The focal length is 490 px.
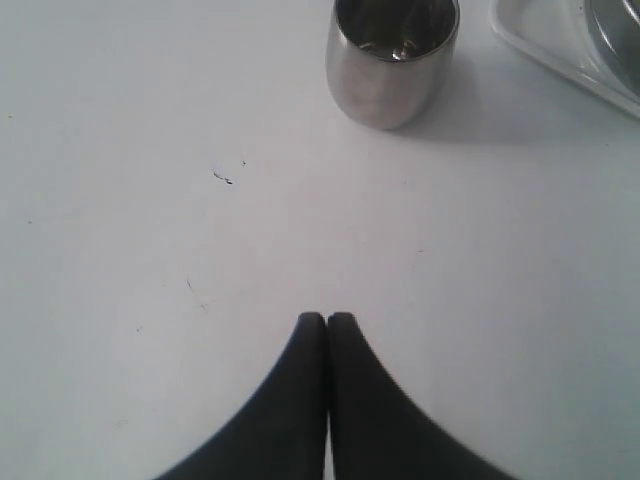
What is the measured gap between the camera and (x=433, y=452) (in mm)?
64

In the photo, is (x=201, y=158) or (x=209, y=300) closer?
(x=209, y=300)

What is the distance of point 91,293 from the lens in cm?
27.6

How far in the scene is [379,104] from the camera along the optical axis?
276 millimetres

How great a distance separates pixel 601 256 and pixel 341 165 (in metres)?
0.162

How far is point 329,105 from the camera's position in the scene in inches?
12.90

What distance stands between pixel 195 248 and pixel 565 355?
0.698 ft

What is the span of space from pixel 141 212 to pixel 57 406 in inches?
4.38

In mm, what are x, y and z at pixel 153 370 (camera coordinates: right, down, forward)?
(-87, 80, 261)

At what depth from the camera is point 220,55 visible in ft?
1.122

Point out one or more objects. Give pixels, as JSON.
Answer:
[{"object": "cup", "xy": [392, 58]}]

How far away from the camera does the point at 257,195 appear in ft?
0.987

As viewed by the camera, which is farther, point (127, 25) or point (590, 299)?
point (127, 25)

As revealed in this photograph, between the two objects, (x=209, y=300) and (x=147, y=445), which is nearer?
(x=147, y=445)

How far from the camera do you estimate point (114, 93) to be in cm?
32.8

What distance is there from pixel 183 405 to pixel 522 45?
1.023ft

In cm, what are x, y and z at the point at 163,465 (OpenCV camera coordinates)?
(-7.6, 12.2, 24.5)

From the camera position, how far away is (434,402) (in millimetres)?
257
